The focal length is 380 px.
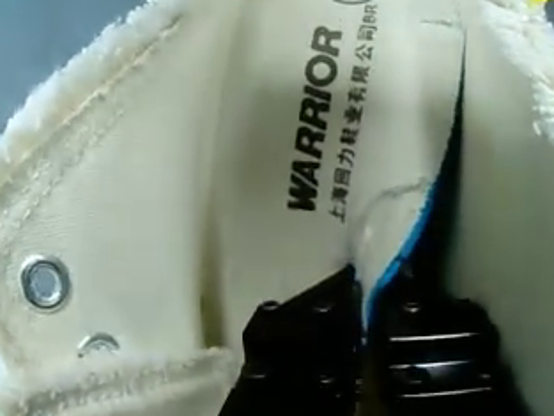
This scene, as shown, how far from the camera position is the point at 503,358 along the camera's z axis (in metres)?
0.062

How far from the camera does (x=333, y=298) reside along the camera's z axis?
0.293 ft

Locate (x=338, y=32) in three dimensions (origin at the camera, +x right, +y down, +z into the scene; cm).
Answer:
(1.5, -4.5, 8.9)

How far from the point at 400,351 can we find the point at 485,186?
3.9cm

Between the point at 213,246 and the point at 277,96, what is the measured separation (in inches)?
1.74

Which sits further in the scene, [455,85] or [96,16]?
[96,16]

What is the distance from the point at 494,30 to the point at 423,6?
0.112ft

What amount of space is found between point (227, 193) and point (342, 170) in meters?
0.032

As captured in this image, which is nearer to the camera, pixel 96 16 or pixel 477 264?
pixel 477 264

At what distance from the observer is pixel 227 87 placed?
0.312ft

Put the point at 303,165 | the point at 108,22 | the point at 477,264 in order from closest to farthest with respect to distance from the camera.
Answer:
the point at 477,264 < the point at 303,165 < the point at 108,22

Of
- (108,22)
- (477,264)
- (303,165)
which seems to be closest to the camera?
(477,264)

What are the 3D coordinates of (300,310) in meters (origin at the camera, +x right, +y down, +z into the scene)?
(0.004, 0.024, 0.084)

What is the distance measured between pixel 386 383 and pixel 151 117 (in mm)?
69

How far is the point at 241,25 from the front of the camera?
0.091 meters

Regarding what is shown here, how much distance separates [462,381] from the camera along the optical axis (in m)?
0.061

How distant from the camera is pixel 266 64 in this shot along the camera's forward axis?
0.312 feet

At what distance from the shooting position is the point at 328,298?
0.293 feet

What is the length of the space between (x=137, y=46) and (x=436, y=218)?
0.261ft

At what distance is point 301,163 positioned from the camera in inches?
3.86

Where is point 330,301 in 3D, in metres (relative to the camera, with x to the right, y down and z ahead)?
(0.012, 0.023, 0.088)

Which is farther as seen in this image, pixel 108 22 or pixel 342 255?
pixel 108 22

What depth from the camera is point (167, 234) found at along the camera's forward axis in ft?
0.281
